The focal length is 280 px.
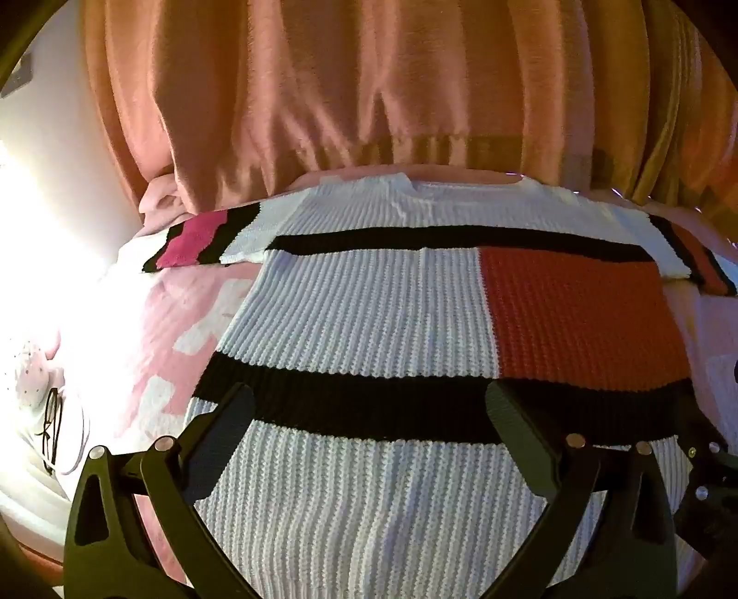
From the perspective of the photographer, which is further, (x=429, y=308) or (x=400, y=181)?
(x=400, y=181)

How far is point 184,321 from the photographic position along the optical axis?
0.27m

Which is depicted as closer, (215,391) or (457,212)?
(215,391)

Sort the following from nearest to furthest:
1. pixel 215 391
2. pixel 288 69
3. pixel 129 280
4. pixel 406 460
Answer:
1. pixel 406 460
2. pixel 215 391
3. pixel 288 69
4. pixel 129 280

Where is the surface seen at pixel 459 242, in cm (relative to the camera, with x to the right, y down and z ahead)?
(10.1, -6.3, 29.2)

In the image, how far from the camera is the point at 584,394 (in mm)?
150

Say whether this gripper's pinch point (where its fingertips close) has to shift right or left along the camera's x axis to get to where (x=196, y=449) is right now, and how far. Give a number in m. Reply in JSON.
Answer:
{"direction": "left", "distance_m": 0.050}

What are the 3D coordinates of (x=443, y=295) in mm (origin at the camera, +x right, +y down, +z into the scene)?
(67, -5, 239)

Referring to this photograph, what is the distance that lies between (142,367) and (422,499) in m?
0.29

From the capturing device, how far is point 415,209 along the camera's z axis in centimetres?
35.4

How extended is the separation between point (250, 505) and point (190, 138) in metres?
0.52

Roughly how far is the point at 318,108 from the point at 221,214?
238mm

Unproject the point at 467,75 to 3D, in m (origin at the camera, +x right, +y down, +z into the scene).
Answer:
(0.155, -0.345, 0.311)

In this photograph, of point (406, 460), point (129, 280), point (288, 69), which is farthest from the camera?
point (129, 280)

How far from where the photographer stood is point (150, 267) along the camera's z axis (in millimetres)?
372

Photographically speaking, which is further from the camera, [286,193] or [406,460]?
[286,193]

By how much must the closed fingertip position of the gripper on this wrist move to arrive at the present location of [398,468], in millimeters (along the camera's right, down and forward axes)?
(20, 64, 16)

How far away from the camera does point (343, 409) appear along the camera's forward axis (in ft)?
0.59

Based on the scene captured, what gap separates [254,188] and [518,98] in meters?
0.48

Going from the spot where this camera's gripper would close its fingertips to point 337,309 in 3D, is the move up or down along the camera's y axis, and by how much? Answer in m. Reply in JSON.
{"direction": "up", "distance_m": 0.027}

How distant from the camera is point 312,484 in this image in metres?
0.14

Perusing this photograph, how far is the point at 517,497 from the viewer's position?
11.8 cm

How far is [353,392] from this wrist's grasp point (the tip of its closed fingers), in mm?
64

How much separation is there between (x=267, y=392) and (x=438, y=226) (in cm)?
25.2

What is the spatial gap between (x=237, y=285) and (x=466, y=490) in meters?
0.30

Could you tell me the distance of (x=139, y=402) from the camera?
0.20 meters

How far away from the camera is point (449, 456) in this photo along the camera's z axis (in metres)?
0.15
